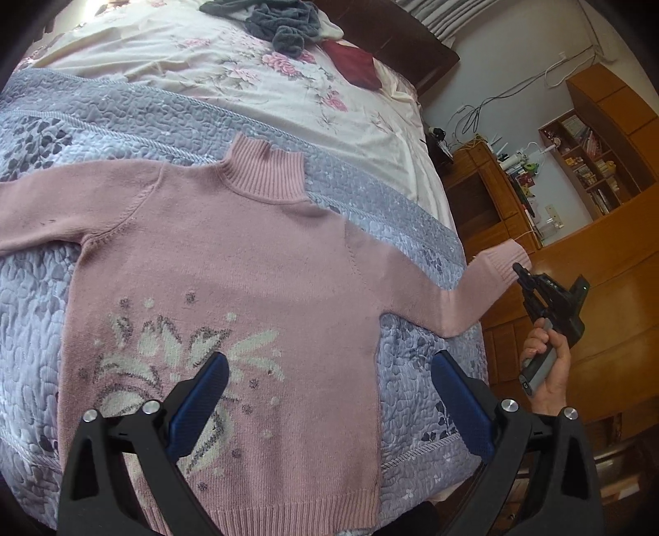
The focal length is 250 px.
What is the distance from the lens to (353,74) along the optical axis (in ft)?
2.85

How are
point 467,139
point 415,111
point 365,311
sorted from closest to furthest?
point 365,311 → point 415,111 → point 467,139

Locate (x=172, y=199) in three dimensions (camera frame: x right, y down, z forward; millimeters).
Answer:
(-229, -118, 304)

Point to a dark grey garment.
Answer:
(284, 24)

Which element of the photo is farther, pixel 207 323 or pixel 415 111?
pixel 415 111

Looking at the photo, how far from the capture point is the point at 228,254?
0.33 meters

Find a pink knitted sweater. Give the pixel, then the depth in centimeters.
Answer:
(231,264), 32.1 centimeters

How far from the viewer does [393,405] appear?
371mm

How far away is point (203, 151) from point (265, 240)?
0.703 ft

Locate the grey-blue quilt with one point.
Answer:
[82, 120]

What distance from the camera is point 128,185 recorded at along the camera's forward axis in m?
0.26

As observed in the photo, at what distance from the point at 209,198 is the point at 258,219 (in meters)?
0.09

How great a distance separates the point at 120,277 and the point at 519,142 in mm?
2834

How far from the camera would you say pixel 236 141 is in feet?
1.34

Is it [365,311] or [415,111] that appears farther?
[415,111]

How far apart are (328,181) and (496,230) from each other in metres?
1.56

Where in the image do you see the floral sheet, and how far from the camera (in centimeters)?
[255,78], 52.4 centimeters

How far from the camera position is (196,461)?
193 millimetres

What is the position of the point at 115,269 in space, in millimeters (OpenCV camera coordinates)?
(-253, -14, 220)

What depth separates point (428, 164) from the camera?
0.97m

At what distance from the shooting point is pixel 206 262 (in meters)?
0.30
